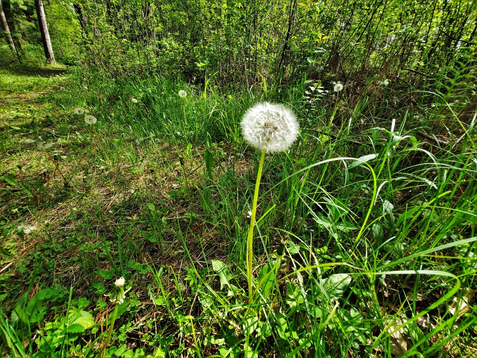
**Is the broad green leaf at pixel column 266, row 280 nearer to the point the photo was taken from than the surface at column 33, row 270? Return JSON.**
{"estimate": true}

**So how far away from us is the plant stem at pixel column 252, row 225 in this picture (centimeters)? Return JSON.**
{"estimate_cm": 19.7}

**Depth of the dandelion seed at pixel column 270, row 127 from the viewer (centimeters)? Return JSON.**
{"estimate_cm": 21.7}

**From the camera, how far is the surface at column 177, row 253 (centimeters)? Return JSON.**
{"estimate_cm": 31.3}

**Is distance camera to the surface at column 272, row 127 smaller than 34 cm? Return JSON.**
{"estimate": true}

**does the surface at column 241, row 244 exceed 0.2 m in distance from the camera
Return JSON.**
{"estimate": true}

